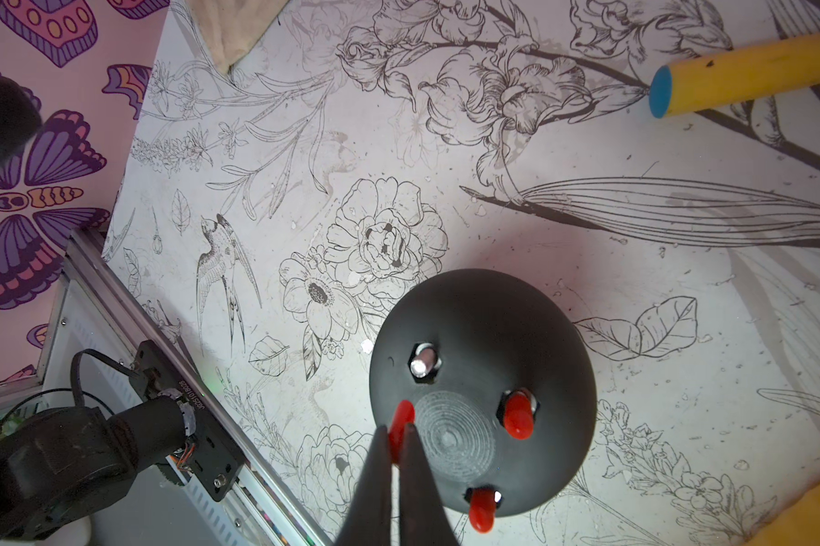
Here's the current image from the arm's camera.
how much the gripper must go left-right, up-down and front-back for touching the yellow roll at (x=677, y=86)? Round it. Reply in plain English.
Roughly 15 cm to the right, 10 cm up and 12 cm forward.
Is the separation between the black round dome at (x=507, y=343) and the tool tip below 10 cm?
yes
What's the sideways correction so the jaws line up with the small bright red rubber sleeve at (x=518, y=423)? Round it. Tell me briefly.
4 cm to the right, roughly.
